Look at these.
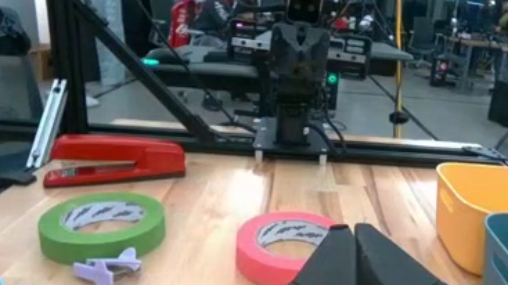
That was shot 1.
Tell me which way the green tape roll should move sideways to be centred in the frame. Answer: right
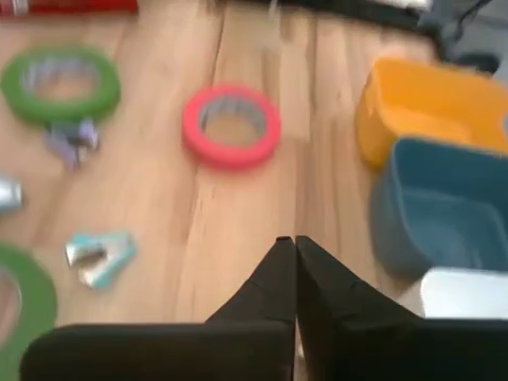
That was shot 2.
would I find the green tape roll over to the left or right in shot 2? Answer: left
